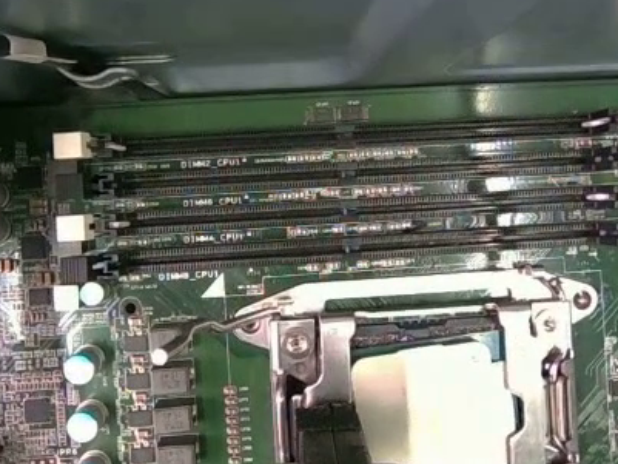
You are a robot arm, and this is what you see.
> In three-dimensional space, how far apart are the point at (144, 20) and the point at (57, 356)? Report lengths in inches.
3.9 inches.
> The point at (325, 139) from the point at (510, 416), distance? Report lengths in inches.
3.6 inches.
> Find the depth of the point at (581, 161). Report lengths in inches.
6.8 inches.
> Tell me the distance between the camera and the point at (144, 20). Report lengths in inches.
4.4 inches.
